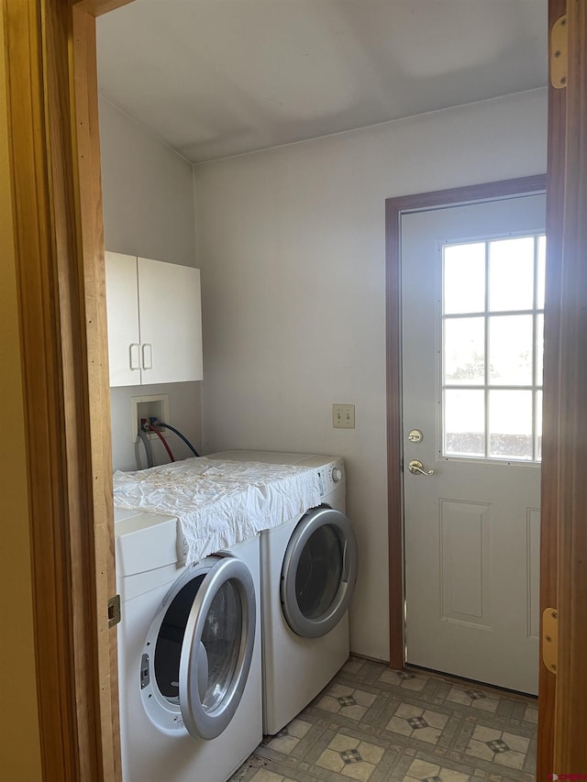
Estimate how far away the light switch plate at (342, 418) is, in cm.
250.0
